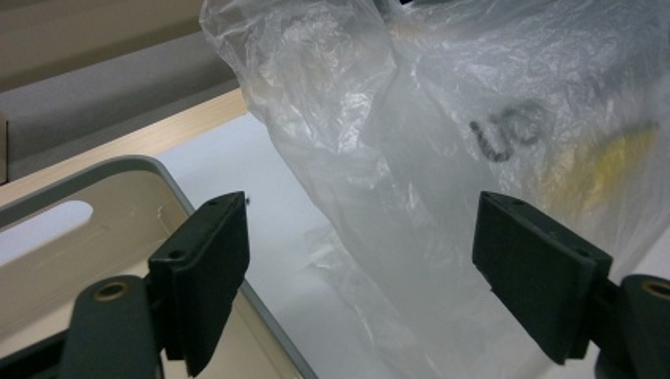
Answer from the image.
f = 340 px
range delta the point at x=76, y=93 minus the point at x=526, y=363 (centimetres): 166.4
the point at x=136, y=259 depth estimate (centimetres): 27.8
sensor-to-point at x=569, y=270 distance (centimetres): 6.8
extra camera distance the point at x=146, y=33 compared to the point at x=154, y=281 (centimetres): 132.1
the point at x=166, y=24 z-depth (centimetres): 141.1
